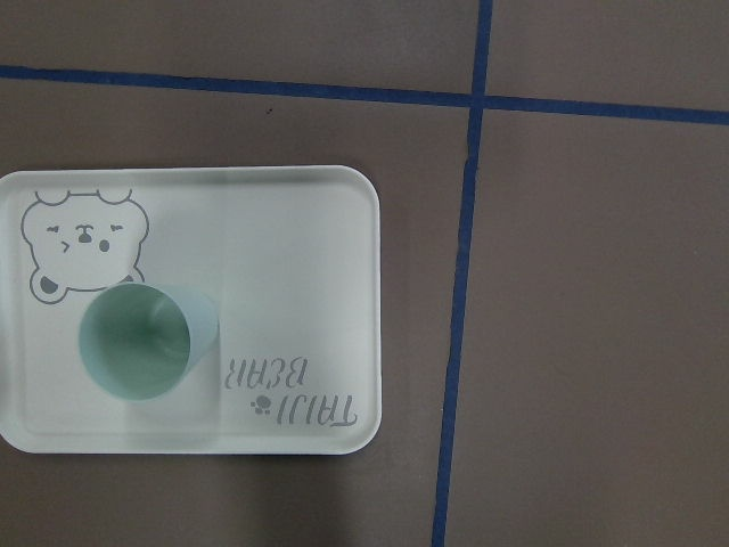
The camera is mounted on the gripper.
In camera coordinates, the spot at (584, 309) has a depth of 406 mm.
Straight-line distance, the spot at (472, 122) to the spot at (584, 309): 168 mm.
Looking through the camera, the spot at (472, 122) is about 402 mm away.
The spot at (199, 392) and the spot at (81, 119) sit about 234 mm from each other.
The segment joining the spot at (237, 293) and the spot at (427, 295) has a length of 149 mm.
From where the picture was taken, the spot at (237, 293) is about 414 mm away.
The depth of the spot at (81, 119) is 412 mm.
